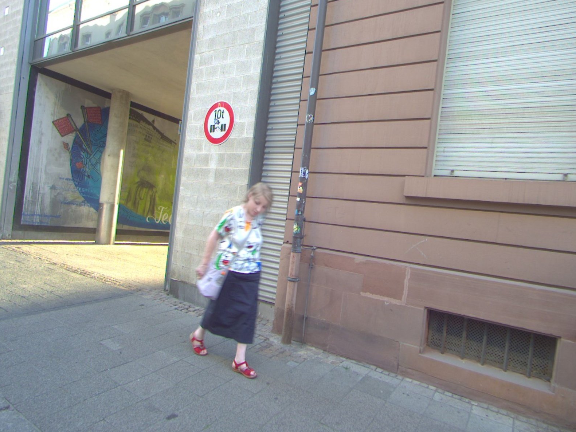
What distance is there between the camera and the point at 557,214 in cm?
280

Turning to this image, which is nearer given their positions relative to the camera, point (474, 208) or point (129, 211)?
point (474, 208)

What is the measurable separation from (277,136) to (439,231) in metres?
2.41

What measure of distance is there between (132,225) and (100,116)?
326cm

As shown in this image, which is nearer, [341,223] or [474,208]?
[474,208]

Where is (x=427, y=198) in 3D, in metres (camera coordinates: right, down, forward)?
(1.31, -0.16, 3.32)

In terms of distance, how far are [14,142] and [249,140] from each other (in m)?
7.50

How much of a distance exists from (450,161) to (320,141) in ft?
4.54

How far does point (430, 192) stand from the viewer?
130 inches

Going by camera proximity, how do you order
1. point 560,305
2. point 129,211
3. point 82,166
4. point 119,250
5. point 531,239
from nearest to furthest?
point 560,305 < point 531,239 < point 119,250 < point 82,166 < point 129,211

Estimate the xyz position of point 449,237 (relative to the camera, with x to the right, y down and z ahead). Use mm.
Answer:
(1481, 192, 3237)

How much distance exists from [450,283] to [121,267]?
6323 millimetres

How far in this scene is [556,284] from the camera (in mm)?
2761

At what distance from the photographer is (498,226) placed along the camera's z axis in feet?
9.93

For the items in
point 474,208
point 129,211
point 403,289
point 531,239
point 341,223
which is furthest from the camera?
point 129,211

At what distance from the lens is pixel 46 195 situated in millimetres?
9674

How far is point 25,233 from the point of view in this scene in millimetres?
9336

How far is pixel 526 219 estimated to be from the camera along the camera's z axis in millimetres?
2911

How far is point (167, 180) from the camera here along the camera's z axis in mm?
12670

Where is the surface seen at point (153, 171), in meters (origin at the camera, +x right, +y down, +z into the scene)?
(-4.45, -1.41, 12.18)

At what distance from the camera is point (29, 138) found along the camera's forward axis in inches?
360

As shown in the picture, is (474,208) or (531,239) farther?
(474,208)

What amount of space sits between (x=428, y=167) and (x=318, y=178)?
3.92ft
